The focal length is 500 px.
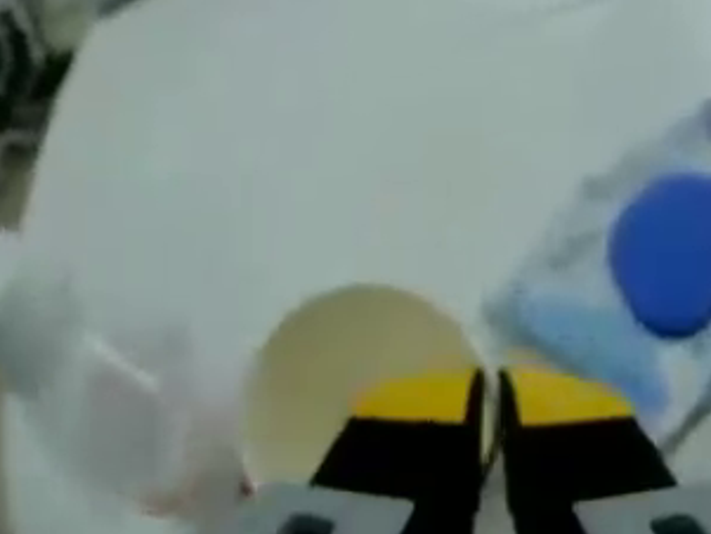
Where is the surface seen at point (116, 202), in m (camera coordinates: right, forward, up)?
(-0.207, 0.396, 0.043)

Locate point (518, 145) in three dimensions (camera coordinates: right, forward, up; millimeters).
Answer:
(103, 302, 77)

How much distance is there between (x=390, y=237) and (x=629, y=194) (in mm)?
135

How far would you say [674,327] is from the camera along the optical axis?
7.49 inches

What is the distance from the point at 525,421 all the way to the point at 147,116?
1.586 feet

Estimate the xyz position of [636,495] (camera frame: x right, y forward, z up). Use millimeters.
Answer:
(41, 66, -39)

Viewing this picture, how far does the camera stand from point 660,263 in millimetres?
208

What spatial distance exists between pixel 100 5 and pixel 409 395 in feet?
7.836

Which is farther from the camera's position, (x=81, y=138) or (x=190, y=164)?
(x=81, y=138)

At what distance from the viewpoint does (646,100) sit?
0.290 meters

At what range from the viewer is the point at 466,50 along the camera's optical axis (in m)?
0.383

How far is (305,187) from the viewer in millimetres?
335

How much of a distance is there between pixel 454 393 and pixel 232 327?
203 mm

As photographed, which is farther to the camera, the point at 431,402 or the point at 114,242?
the point at 114,242

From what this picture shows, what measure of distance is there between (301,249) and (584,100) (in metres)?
0.216

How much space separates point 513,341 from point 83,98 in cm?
59.9

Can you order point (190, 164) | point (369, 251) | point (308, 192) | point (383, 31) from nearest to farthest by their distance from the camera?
point (369, 251)
point (308, 192)
point (190, 164)
point (383, 31)

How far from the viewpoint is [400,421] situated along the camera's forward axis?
0.099 metres

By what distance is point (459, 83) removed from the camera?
0.358m

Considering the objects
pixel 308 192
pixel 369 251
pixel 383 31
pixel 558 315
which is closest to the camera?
pixel 558 315

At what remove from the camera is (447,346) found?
114 millimetres

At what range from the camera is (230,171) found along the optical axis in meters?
0.372

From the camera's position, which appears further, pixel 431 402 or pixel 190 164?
pixel 190 164
